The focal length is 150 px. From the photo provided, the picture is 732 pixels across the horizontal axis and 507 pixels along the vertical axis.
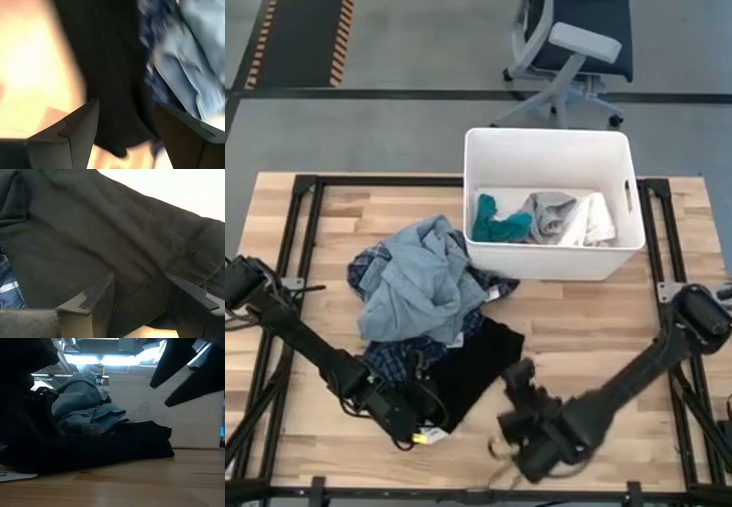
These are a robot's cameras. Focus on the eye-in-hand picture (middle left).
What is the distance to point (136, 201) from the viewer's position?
0.469 feet

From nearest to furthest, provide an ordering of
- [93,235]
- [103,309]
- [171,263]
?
[103,309] → [171,263] → [93,235]

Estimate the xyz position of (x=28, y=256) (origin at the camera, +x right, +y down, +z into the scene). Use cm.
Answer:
(-7.9, 0.3, 14.7)

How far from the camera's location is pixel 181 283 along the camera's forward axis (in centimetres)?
8.1

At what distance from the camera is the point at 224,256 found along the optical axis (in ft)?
0.335

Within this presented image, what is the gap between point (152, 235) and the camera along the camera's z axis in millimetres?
126

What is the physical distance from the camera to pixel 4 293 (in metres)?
0.131

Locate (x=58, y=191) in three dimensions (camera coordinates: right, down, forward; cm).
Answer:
(-6.0, -6.9, 17.2)

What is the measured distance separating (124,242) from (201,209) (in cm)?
7.5

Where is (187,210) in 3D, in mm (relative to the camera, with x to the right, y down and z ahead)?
(69, -39, 134)

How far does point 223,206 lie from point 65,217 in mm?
148

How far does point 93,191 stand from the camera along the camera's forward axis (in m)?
0.156

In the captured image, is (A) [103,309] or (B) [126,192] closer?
(A) [103,309]

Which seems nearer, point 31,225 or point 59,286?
point 59,286

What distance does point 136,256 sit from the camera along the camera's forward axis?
4.89 inches

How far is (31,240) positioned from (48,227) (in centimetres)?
2.1

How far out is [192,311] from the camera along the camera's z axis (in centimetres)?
6.5

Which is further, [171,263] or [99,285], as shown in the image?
[171,263]

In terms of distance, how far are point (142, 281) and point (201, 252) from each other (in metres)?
0.049

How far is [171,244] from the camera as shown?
0.390 feet

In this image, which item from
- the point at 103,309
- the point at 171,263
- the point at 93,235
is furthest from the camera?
the point at 93,235

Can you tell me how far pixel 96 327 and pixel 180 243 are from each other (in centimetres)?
8.8

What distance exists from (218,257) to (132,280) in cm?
6.5
